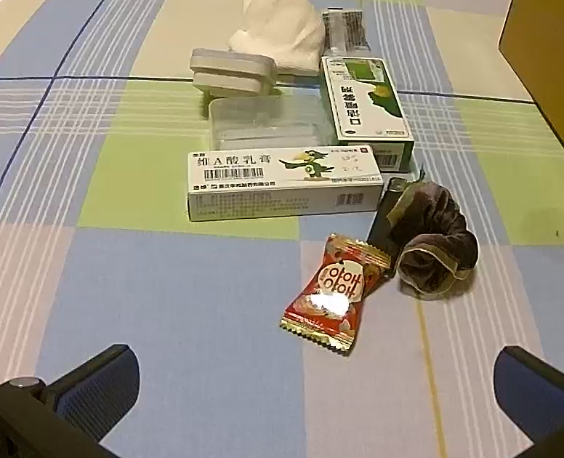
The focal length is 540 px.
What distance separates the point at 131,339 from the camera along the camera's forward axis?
0.952ft

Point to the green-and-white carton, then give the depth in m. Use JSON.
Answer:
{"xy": [367, 107], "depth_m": 0.393}

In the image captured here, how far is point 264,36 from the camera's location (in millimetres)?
458

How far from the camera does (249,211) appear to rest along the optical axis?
1.141 feet

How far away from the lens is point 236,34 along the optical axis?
1.538 feet

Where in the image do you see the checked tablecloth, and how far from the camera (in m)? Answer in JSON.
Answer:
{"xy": [41, 267], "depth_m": 0.317}

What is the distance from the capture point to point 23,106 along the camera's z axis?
420mm

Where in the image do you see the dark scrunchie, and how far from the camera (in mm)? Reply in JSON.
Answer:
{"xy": [429, 245], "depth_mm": 291}

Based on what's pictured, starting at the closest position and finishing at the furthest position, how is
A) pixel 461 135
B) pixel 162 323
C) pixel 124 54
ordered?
pixel 162 323 < pixel 461 135 < pixel 124 54

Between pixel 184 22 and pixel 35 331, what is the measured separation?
35.3 centimetres

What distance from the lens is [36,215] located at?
34.5cm

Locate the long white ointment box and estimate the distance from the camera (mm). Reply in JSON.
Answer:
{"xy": [284, 185], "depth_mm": 340}

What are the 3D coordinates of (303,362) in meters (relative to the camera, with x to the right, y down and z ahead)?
(0.011, 0.072, 0.288)

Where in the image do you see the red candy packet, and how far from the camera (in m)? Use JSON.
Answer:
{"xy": [334, 292], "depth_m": 0.301}

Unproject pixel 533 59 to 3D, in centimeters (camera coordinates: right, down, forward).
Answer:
(23.6, -16.0, 45.6)

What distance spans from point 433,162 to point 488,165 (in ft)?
0.151

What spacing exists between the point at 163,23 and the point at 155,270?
30.2cm

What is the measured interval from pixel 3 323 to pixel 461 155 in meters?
0.348

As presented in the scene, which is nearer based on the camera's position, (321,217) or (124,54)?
(321,217)

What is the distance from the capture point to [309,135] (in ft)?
1.318

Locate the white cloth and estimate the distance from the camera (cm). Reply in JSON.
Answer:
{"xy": [280, 30], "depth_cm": 45.3}

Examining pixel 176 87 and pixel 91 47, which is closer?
pixel 176 87

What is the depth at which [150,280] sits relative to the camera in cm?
31.7
